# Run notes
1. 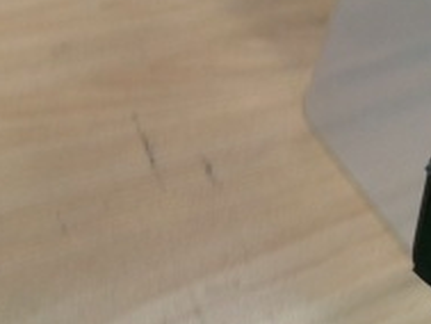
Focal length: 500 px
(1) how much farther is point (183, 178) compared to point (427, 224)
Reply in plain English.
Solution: Looks like 0.108 meters.
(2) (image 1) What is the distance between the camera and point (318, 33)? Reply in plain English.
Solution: 0.266 meters or so.
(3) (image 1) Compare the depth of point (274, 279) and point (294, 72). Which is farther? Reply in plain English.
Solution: Point (294, 72) is more distant.
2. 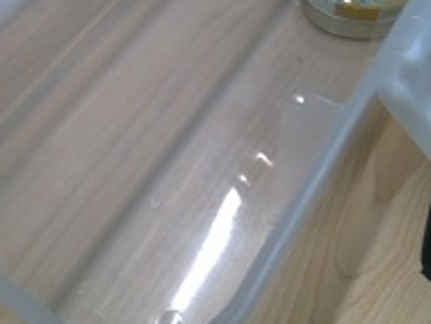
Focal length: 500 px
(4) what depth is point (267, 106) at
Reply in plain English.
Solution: Roughly 0.279 meters from the viewpoint.
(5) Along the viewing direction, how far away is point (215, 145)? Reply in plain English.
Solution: It's 0.267 meters away.
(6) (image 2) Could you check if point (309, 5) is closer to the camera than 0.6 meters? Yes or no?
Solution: Yes.
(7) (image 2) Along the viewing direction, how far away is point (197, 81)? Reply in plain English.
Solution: Maybe 0.290 meters.
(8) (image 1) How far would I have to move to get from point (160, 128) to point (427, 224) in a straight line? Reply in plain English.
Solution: 0.138 meters
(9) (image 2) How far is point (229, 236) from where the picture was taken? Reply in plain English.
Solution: I'd say 0.240 meters.
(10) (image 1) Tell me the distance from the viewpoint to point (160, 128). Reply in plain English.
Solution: Point (160, 128) sits about 0.217 meters away.
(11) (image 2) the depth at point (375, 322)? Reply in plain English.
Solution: 0.219 meters or so.
